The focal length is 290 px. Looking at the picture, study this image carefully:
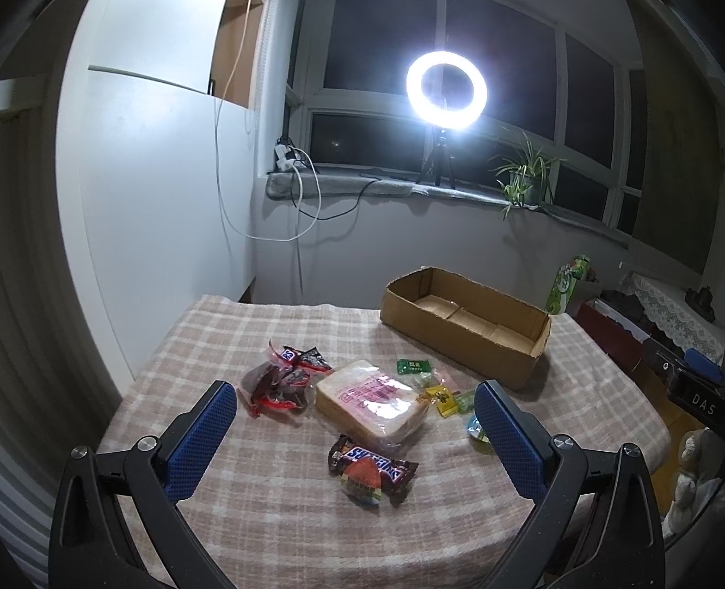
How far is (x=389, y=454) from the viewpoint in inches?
9.80

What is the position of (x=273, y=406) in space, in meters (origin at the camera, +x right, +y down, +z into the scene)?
(-0.093, 0.117, 0.271)

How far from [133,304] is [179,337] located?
0.309 feet

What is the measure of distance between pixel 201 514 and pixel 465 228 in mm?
911

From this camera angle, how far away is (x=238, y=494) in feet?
0.607

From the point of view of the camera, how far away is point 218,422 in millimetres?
85

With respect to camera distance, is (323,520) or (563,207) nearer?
(323,520)

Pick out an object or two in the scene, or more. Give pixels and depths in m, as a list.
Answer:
- round jelly cup (361,482): 0.194 m
- checked tablecloth (279,524): 0.168 m
- empty cardboard box (463,334): 0.359 m

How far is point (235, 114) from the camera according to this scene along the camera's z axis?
1.689 ft

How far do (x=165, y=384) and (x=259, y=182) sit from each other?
0.640 m

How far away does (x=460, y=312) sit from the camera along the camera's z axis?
51.5cm

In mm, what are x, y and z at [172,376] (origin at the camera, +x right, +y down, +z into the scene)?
(-243, 104, 294)

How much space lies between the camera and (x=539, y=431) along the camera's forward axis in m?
0.069

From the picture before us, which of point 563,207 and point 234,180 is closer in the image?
point 234,180

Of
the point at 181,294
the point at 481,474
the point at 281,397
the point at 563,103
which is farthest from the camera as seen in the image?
the point at 563,103

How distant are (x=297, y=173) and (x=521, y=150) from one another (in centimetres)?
143.4

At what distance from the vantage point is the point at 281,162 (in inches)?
34.03

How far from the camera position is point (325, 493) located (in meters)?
0.202
